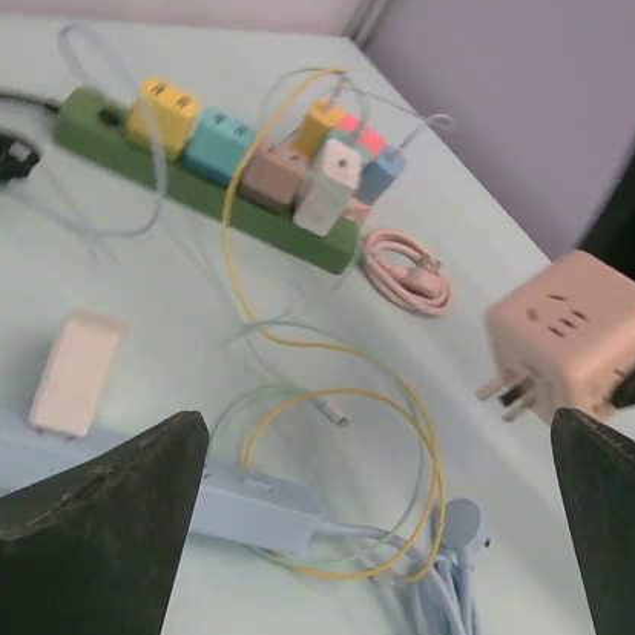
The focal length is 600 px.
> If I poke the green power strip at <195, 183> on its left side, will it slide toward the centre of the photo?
yes
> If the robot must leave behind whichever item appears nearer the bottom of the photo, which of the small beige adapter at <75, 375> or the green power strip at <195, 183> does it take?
the green power strip
